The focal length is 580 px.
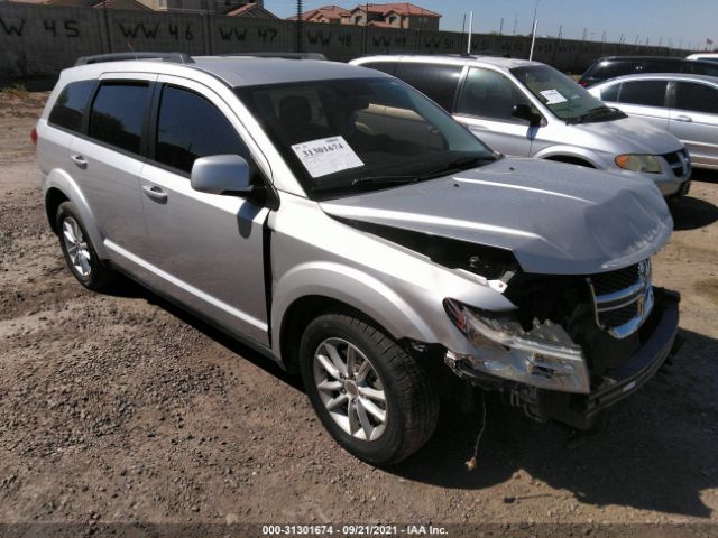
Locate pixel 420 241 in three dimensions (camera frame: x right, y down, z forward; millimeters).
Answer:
(259, -116, 2434)

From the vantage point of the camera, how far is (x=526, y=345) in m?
2.17

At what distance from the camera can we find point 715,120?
7.92m

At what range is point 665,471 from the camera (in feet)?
8.93

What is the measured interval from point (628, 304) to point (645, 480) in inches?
32.7

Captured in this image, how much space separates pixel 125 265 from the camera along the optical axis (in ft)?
13.1

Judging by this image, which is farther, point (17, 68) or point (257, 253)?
point (17, 68)

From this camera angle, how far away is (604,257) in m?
2.32

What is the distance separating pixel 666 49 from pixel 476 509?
50423mm

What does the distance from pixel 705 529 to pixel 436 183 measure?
76.1 inches

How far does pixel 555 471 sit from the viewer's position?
2732mm

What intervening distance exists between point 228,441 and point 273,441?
0.23 m

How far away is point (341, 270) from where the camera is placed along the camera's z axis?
2.48 metres

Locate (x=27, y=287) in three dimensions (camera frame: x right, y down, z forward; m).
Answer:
(-2.69, 0.15, 4.67)

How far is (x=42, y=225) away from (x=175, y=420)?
13.4 ft

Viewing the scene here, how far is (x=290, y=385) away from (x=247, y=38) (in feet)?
80.4

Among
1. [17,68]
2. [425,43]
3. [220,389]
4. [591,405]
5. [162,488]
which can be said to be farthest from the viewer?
[425,43]

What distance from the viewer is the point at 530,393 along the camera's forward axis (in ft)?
7.27

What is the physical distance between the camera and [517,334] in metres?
2.21

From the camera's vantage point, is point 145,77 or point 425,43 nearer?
point 145,77

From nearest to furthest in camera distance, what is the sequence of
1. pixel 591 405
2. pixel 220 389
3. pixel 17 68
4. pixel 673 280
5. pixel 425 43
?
pixel 591 405, pixel 220 389, pixel 673 280, pixel 17 68, pixel 425 43

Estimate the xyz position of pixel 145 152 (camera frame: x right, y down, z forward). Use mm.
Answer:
(-1311, -713, 3531)

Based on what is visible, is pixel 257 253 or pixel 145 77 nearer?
pixel 257 253
